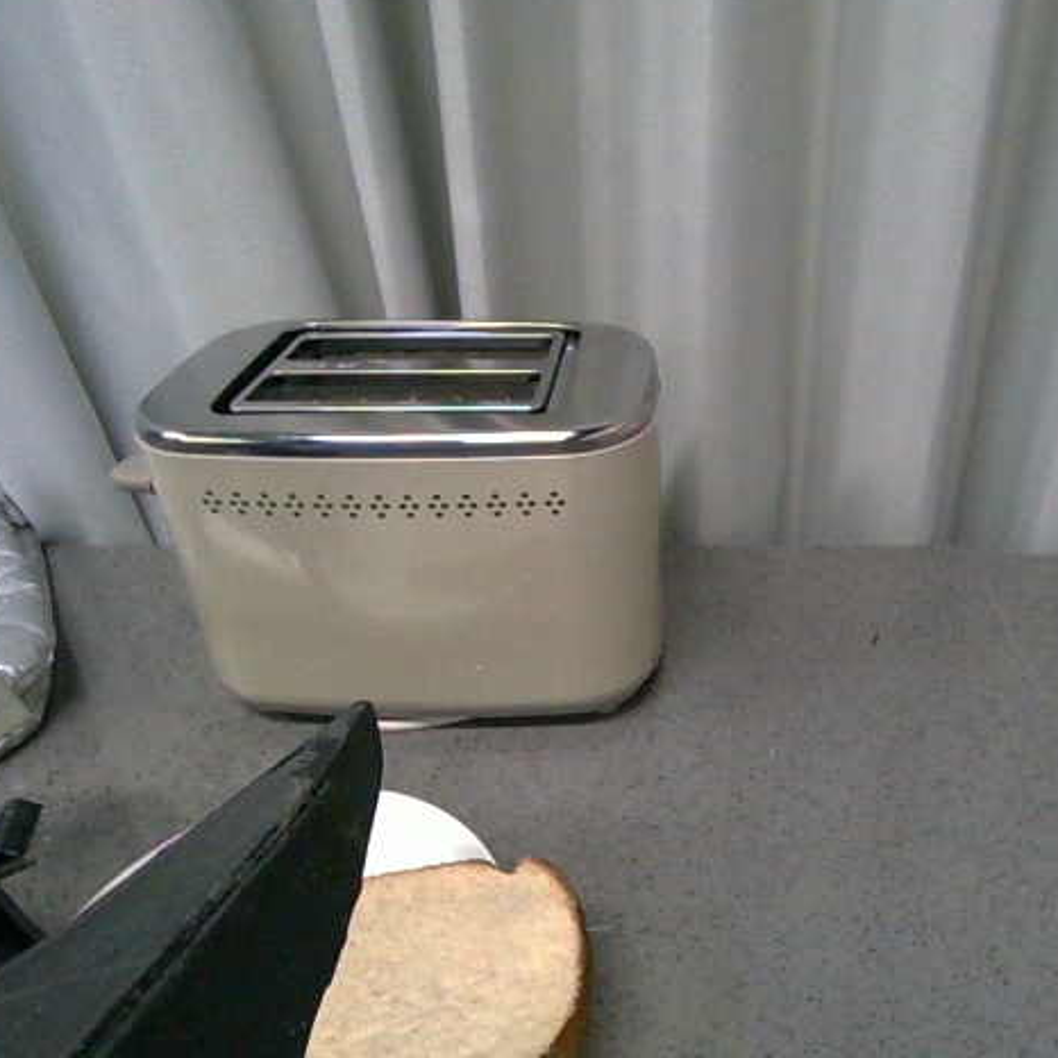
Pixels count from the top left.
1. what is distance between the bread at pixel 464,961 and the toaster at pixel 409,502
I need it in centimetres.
19.4 cm.
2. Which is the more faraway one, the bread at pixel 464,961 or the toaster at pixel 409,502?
The toaster.
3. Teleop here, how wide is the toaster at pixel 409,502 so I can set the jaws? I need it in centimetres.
23.6 cm.
